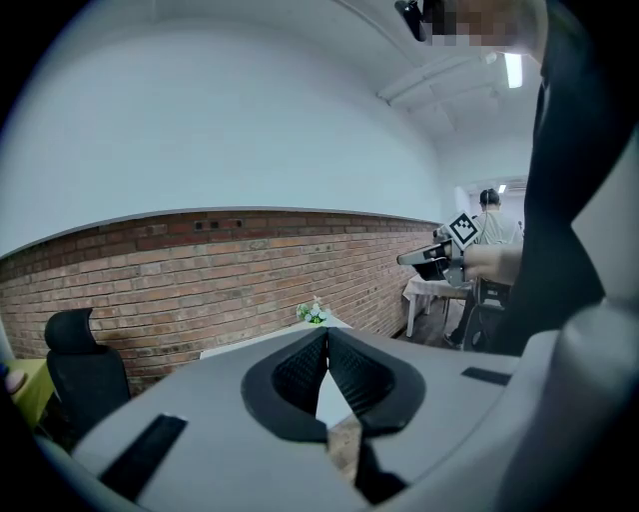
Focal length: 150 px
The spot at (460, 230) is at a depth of 24.9 cm.
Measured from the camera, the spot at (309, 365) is 8.2 cm away.
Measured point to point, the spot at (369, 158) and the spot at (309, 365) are 129.6 cm apart.
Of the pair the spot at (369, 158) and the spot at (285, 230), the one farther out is the spot at (369, 158).
